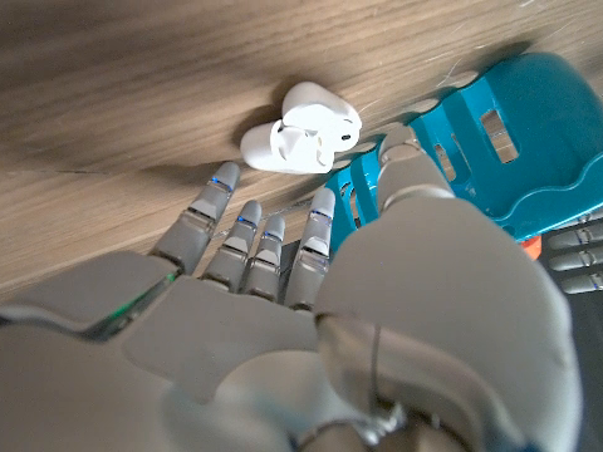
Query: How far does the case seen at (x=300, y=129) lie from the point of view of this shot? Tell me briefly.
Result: Estimated at 13.7 cm.
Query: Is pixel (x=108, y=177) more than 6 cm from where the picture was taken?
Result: yes
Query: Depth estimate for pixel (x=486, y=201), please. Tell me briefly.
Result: About 18.0 cm.
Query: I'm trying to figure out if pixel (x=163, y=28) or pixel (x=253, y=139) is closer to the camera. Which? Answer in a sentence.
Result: Pixel (x=163, y=28) is closer.
